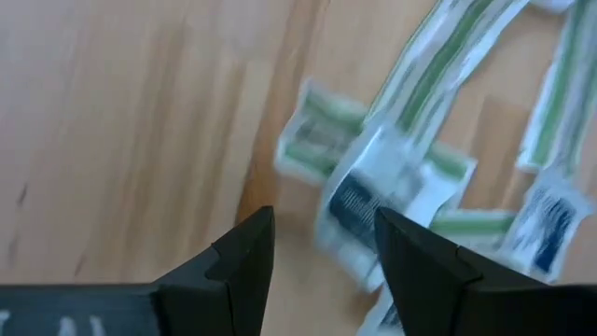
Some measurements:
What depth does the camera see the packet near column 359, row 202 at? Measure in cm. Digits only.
11.3
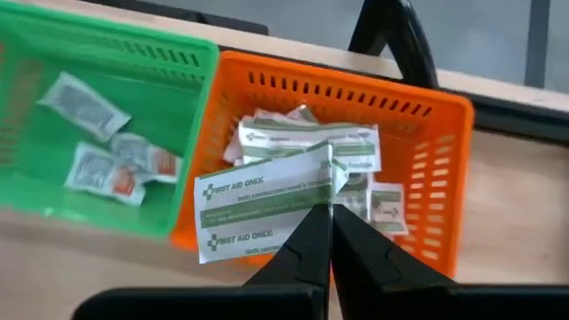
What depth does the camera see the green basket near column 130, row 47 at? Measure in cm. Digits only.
20.3
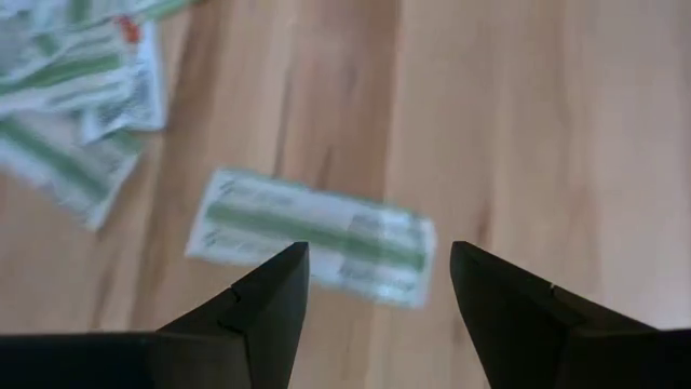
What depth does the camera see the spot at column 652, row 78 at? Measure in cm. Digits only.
15.1
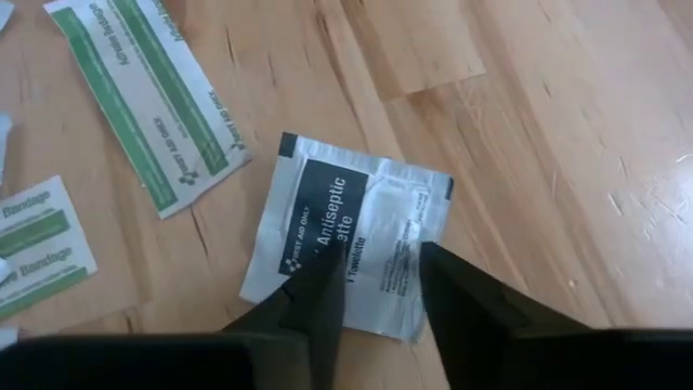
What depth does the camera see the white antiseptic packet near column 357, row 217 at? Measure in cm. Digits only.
8.7
